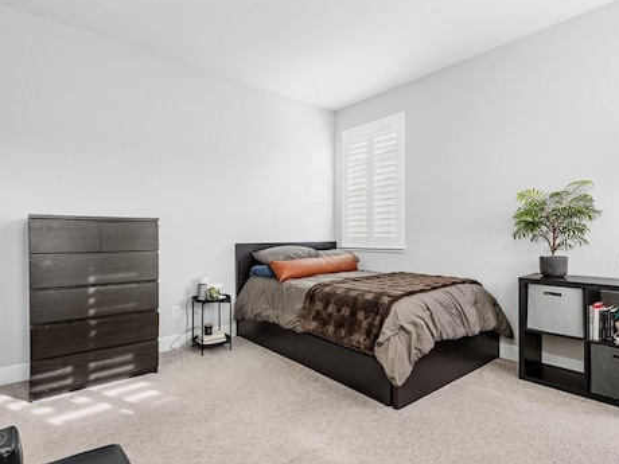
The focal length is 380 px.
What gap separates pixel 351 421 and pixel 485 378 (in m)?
1.31

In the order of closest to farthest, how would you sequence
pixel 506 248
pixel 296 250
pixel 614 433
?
pixel 614 433
pixel 506 248
pixel 296 250

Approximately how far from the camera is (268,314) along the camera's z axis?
140 inches

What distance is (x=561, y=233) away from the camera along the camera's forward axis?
9.74 feet

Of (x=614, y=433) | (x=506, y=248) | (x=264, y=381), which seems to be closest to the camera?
(x=614, y=433)

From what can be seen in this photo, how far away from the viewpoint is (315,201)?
4859 mm

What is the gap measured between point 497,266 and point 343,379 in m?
1.75

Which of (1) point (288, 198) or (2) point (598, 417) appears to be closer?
(2) point (598, 417)

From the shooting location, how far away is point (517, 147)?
3.37 m

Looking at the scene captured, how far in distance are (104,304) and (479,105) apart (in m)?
3.65

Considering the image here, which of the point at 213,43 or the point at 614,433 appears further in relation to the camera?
the point at 213,43

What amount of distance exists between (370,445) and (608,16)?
340 centimetres

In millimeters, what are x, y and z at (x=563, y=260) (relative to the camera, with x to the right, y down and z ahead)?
(1864, 211, 2883)

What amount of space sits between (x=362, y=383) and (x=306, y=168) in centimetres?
285

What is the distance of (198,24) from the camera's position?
300 cm

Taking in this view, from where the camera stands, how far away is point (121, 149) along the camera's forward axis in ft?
10.7

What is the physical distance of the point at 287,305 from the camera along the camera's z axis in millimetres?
3348

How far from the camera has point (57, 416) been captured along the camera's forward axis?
2253 mm

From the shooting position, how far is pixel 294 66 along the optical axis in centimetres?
374

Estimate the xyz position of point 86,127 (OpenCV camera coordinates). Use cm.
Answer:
(-187, -88, 307)

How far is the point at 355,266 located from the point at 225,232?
158cm

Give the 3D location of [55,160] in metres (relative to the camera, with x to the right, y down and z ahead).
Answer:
(-2.04, -0.57, 2.92)

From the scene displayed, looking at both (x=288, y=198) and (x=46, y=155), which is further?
(x=288, y=198)
